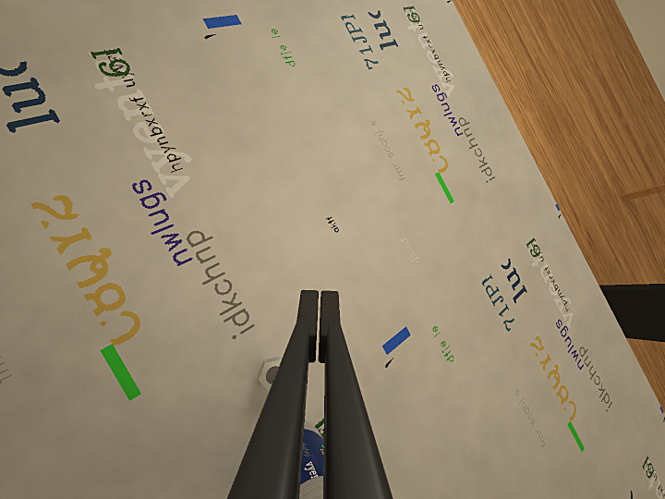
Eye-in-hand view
* **shift to point the fingers at the nut seen at <264, 368> (centimeters; positive means left and down):** (4.2, 8.6)
* **Aim at pixel <222, 395> image vertical direction:** down
* **pixel <398, 312> lateral displacement relative to the gripper (centimeters; positive means left):** -6.8
* **fingertip distance (pixel <309, 116>) (centimeters):** 19.4
* **sideways alignment to pixel <222, 395> (centimeters; count left as positive):** 7.0
* **Vertical fingertip aim correction toward pixel <398, 312> (wrist cam):** down
* **fingertip approach distance the nut seen at <264, 368> (centimeters):** 3.4
